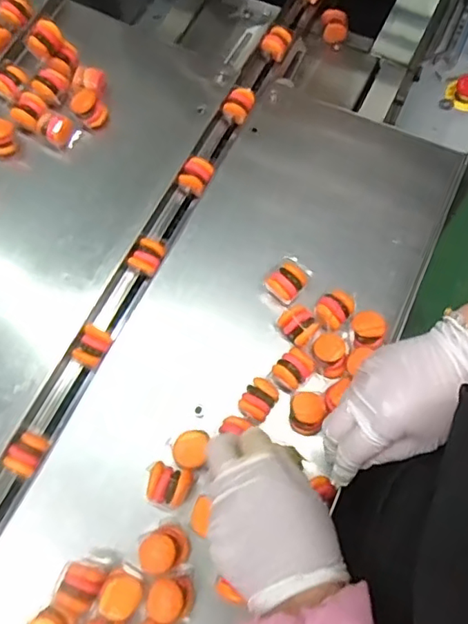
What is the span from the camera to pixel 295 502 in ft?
1.204

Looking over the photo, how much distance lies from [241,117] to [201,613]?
0.471m

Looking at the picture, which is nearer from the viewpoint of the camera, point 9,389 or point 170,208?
point 9,389

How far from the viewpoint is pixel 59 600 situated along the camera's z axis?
423 millimetres

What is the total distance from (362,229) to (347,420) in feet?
0.708

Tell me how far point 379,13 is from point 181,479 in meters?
0.652

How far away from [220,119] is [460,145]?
37.8cm

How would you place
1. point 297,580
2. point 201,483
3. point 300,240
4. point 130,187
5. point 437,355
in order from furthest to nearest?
point 130,187 > point 300,240 > point 201,483 > point 437,355 > point 297,580

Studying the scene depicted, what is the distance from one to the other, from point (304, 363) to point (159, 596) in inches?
8.10

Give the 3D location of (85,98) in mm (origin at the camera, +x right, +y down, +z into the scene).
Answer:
(-154, -223, 570)

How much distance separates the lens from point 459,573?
0.261 m

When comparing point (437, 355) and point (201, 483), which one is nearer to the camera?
point (437, 355)

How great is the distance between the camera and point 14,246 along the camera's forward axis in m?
0.558

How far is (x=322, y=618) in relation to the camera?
30.7cm

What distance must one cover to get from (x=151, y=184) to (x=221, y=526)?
1.215 feet

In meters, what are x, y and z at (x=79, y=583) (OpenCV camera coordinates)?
(-0.113, 0.199, 0.426)

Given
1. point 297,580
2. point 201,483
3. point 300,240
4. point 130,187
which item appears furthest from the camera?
point 130,187

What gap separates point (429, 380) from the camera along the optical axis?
373 mm

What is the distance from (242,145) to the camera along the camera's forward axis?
567 mm

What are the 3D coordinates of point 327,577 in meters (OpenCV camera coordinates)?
(0.057, 0.160, 0.343)

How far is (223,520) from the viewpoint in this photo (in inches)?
14.50

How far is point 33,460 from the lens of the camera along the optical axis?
0.477 metres
